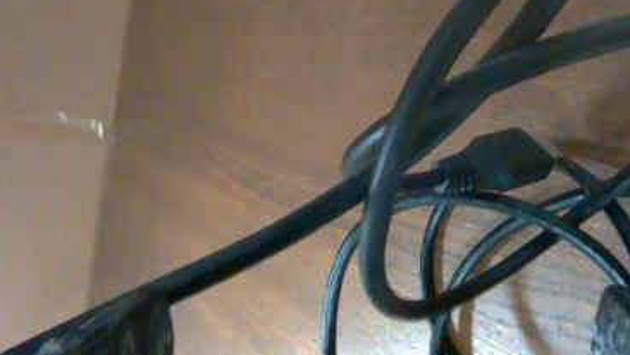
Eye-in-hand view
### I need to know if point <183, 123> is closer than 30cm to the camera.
No

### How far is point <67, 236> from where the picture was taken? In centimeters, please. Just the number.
75.1

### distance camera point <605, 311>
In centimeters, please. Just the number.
8.9

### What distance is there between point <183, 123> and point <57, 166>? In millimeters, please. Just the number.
281

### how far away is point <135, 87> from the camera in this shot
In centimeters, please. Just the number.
66.8

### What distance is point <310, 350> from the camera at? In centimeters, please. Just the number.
33.6

